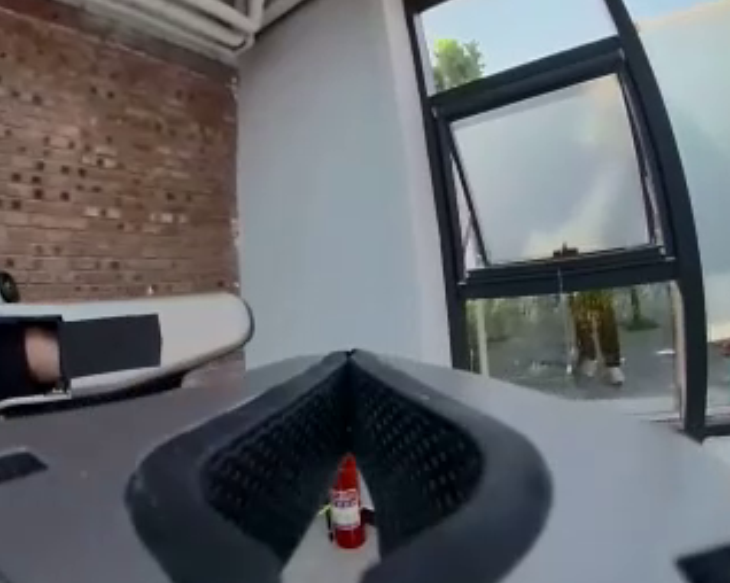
* **closer: the surface at (237,338) or the surface at (391,97):** the surface at (237,338)
* **the surface at (455,127) depth from viewpoint:** 1.51 meters
* **closer to camera (the surface at (637,92) vs the surface at (313,8)):** the surface at (637,92)
